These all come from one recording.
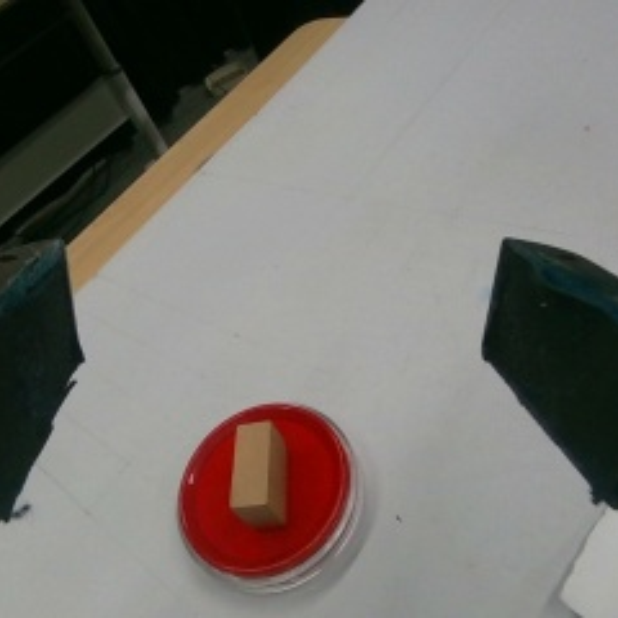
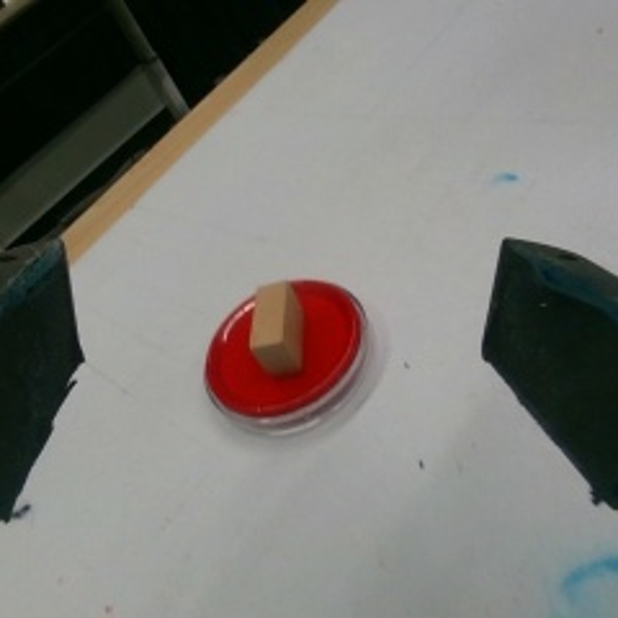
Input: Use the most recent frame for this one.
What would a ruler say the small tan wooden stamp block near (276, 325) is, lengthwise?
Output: about 3.9 cm
